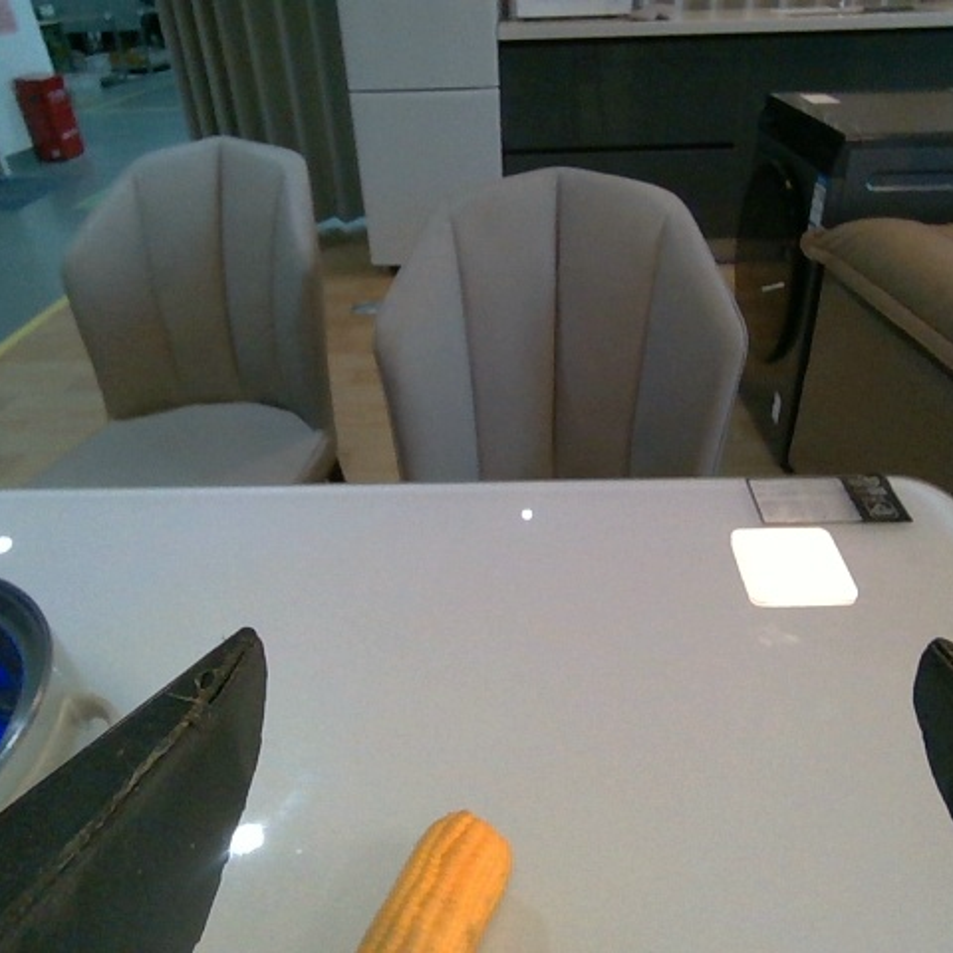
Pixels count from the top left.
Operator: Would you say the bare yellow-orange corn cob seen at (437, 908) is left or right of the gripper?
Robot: left
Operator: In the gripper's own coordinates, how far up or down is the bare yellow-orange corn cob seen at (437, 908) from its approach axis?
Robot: 28.1 cm down
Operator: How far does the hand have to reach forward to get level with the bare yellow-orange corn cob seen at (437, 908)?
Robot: around 14.1 cm
